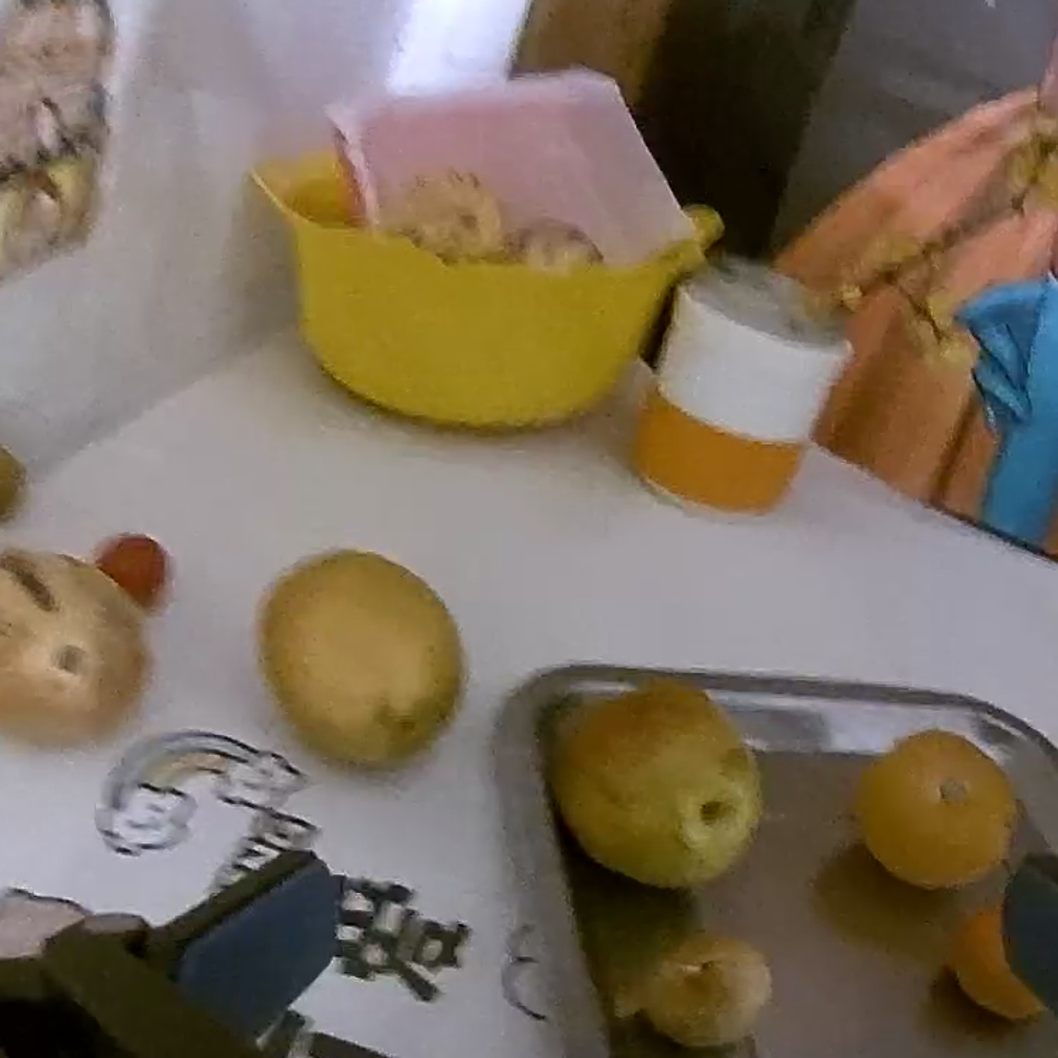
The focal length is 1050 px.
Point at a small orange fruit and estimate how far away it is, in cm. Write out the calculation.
Location: (938, 810)
Edges: (876, 856), (999, 768)
Size in pixels = sqrt((999 - 876)^2 + (856 - 768)^2) = 151 px
True size: about 4.5 cm
Depth = focal length * true size / size in pixels = 1050 * 4.5 / 151 = 31.3 cm
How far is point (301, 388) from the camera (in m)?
0.469
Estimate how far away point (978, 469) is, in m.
0.834
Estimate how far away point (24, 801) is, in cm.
22.6
